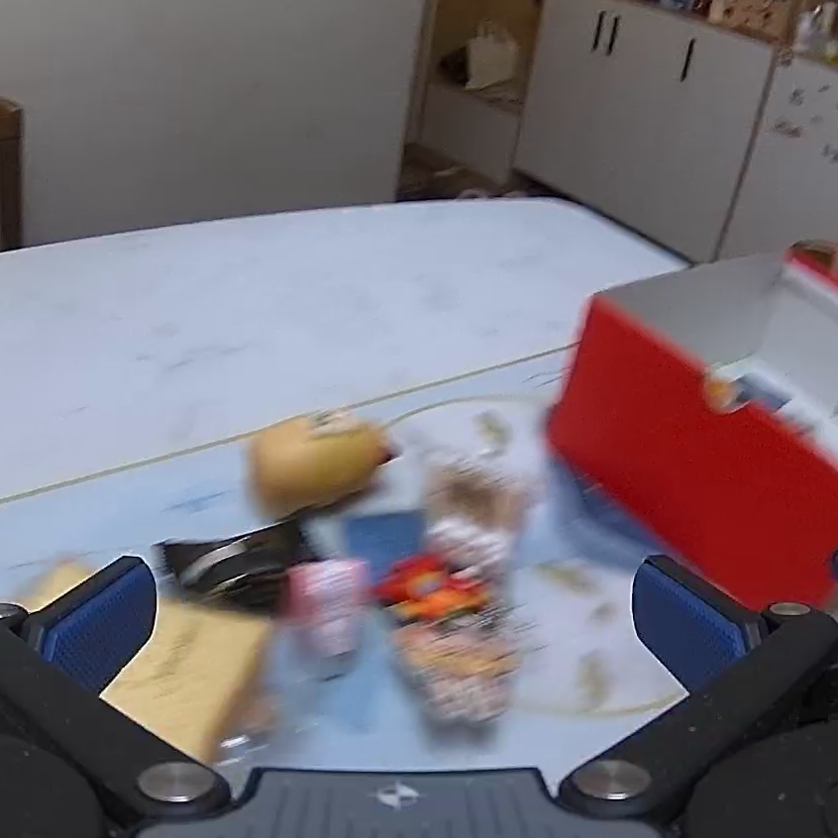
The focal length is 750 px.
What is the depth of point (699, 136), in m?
2.195
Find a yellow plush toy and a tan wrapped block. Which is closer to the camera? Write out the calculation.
Yellow plush toy: pixel (314, 459), depth ≈ 36.8 cm
Tan wrapped block: pixel (185, 666), depth ≈ 25.2 cm
Compare the depths: 25.2 < 36.8
Closer: tan wrapped block
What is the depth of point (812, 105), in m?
1.841
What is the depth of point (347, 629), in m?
0.299
